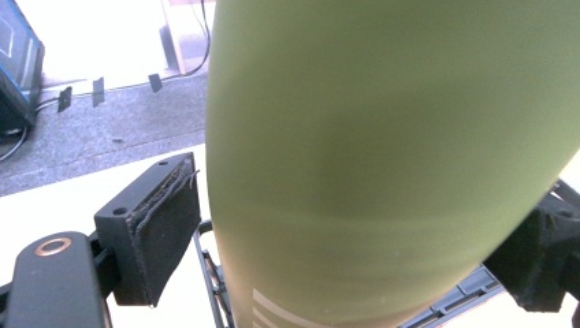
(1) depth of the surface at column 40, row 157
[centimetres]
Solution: 111.4
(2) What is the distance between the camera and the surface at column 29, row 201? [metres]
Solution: 0.276
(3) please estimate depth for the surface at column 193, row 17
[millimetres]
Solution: 1628
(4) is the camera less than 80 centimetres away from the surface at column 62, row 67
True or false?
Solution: false
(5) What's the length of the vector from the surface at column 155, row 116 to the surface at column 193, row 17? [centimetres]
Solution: 69.3
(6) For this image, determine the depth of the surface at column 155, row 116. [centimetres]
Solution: 129.6
